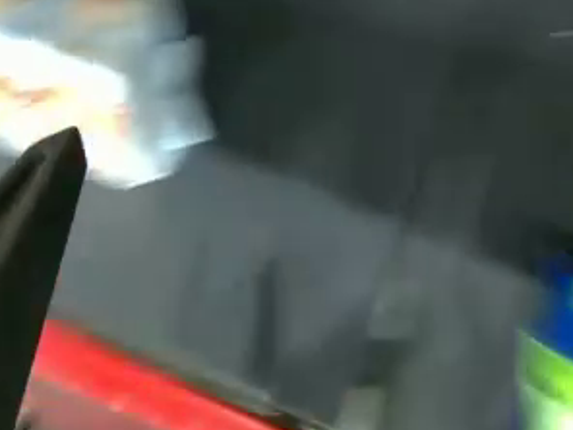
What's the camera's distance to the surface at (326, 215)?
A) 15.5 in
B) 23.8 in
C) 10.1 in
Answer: A
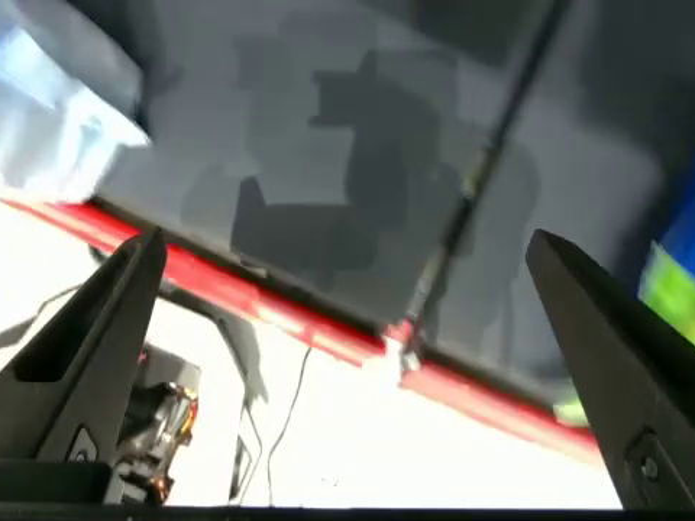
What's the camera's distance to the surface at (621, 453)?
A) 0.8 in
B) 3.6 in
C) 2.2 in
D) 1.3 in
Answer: B
